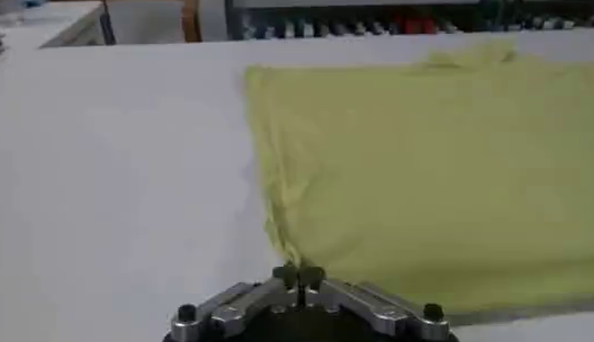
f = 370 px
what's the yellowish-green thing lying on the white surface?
it's a piece of fabric that looks like a folded shirt.

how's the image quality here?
a bit dim and blurry

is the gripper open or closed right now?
closed, fingertips together

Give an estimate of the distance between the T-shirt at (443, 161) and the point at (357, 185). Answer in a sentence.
It's about 9.6 cm.

